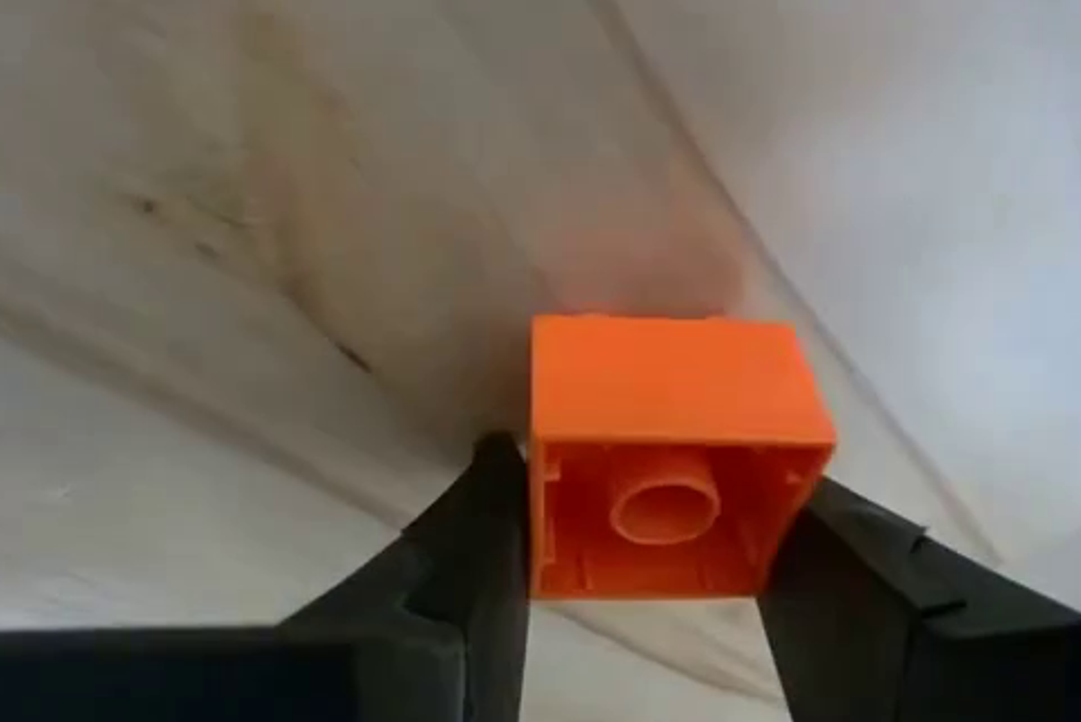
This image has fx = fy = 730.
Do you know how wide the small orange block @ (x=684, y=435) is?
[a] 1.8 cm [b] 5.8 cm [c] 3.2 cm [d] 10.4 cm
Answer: [c]
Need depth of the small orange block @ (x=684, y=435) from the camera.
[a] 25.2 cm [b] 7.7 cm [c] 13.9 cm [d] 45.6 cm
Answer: [b]
